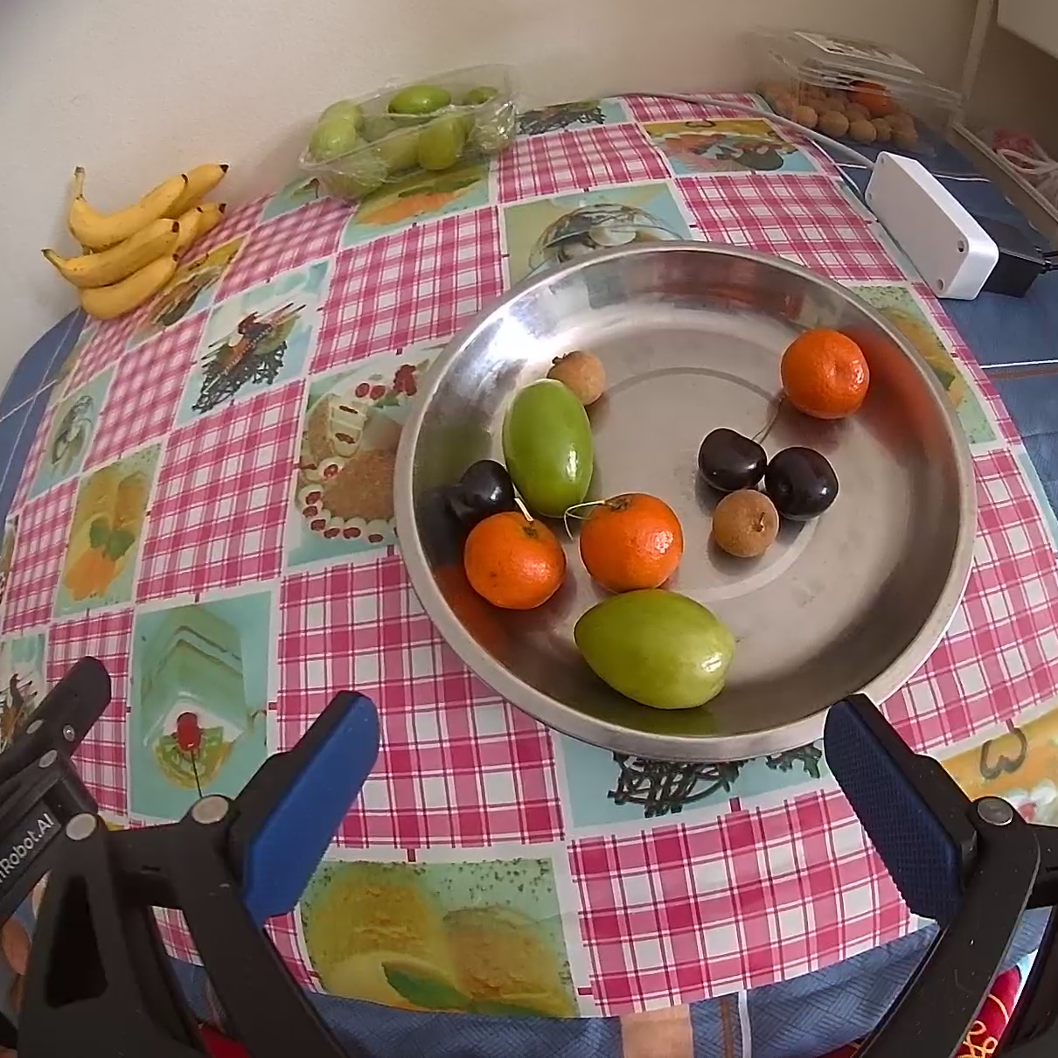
If someone pokes the right side of the green oval fruit @ (656,648) from the camera's perspective, does it slide farther or closer with respect to the dark cherry @ (483,490)?
Answer:
Closer
Is the part of the steel bowl @ (894,534) lost if only the left half of the frame is kept?
Answer:
Yes
Should a person facing the camera turn left to look at the steel bowl @ (894,534)?
Answer:
Yes
If I nudge the green oval fruit @ (656,648) closer to the dark cherry @ (483,490), which way does it travel in the photo, right or left?
Answer:
Left
If this image were displayed mirrored, would the brown longan @ (746,523) show up on the right or left half?
Answer:
Left
To get the brown longan @ (746,523) out of the picture by the shortest sideways route, do I slide it right or left?
Answer:
Right
